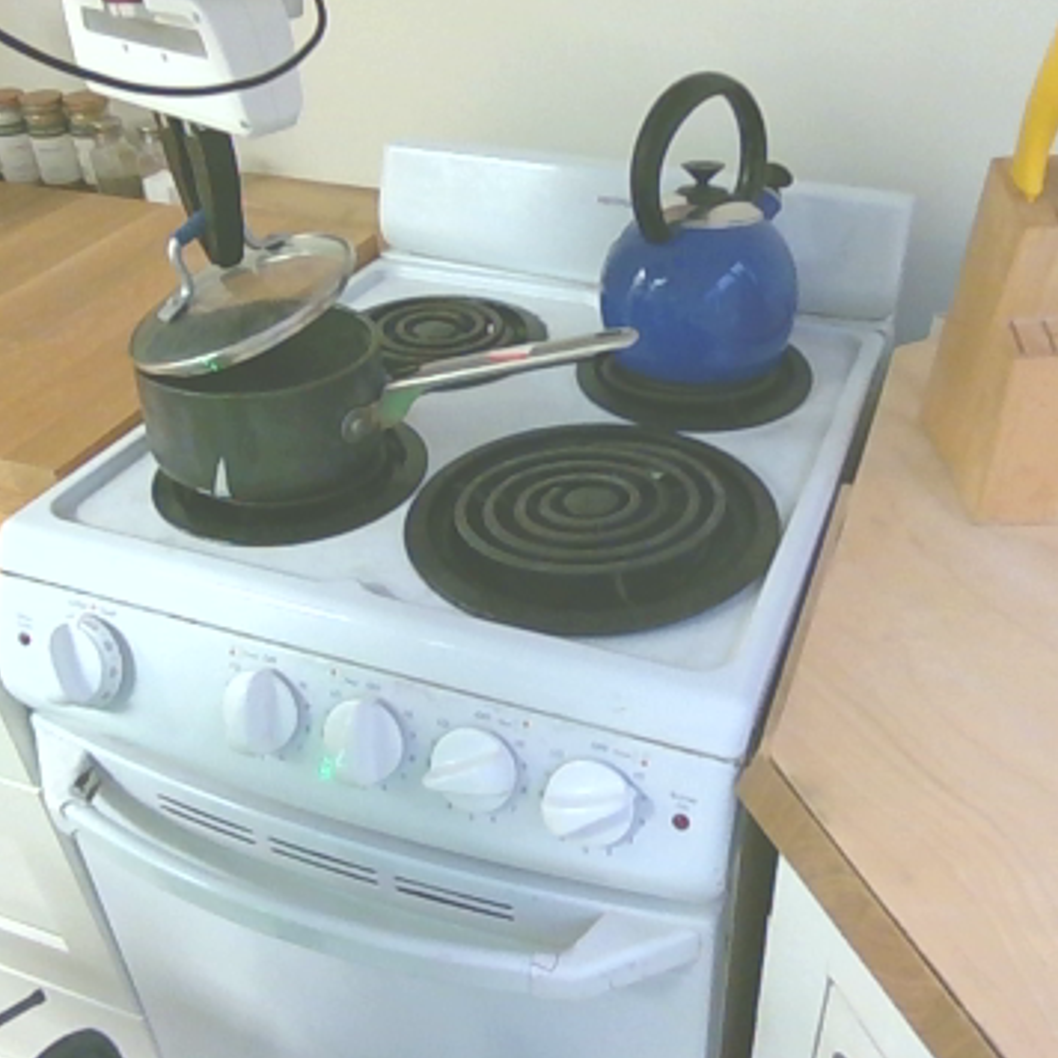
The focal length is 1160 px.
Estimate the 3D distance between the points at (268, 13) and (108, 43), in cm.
14.4
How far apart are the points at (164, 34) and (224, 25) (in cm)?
7.2
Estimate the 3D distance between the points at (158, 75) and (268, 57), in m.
0.092
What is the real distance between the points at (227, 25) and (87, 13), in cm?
16.3
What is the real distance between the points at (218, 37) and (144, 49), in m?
0.096
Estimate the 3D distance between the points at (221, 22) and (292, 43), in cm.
4.0
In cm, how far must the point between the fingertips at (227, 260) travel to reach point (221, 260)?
1.4
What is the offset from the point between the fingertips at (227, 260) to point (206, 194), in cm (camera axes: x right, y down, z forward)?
0.1, -3.0, -4.3
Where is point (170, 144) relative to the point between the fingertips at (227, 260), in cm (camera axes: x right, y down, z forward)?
-2.2, -6.1, -3.8
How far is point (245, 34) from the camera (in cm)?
58.7
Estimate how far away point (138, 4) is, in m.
0.618
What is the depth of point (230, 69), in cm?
58.7
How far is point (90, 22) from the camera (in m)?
0.687
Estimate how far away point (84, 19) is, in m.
0.688
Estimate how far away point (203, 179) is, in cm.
68.2
